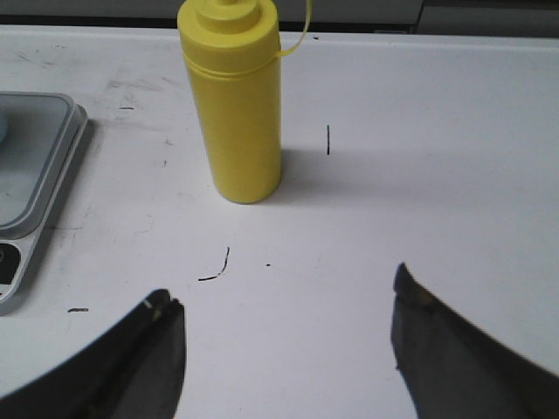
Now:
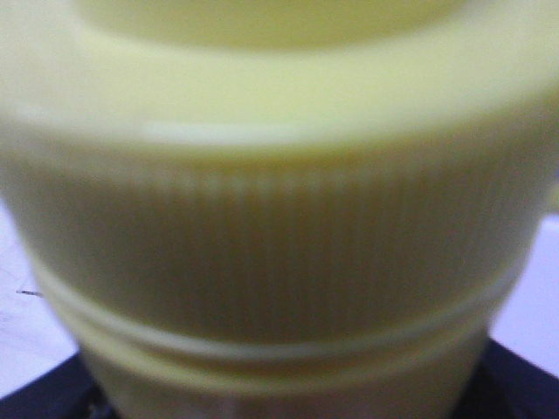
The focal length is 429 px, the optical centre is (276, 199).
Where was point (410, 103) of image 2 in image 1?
out of view
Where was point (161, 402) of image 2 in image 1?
on the gripper
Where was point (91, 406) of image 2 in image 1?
on the gripper
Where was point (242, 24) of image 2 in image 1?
out of view
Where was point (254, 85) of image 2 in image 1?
out of view
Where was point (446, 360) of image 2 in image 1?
on the gripper
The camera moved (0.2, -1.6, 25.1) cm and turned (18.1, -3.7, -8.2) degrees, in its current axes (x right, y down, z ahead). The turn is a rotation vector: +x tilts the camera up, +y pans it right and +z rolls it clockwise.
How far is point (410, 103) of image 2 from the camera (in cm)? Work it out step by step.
Match in image 1: out of view, so can't triangulate
Depth ≈ 21.0 cm
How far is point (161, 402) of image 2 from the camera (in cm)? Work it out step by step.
Match in image 1: it moves with the camera, so can't triangulate
Depth ≈ 6.5 cm
